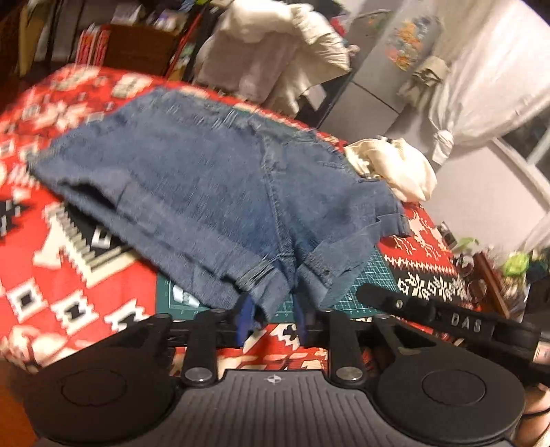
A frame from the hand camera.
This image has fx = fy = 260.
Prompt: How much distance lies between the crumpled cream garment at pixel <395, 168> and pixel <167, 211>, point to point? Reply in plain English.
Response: The actual distance between the crumpled cream garment at pixel <395, 168> and pixel <167, 211> is close to 46.9 centimeters.

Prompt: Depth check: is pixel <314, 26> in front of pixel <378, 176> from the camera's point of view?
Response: Nope.

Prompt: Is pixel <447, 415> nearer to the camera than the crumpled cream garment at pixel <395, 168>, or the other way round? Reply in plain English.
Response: For the crumpled cream garment at pixel <395, 168> versus pixel <447, 415>, closer to the camera is pixel <447, 415>.

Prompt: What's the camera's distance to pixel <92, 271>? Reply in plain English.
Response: The camera depth at pixel <92, 271> is 15.9 centimeters.

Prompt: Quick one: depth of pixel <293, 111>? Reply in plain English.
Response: The estimated depth of pixel <293, 111> from the camera is 98.8 centimeters.

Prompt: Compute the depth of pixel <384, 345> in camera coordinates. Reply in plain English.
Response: Relative to the camera, pixel <384, 345> sits at a depth of 7.7 centimeters.

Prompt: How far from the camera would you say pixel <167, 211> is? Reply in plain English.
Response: In this image, the depth of pixel <167, 211> is roughly 21.1 centimeters.

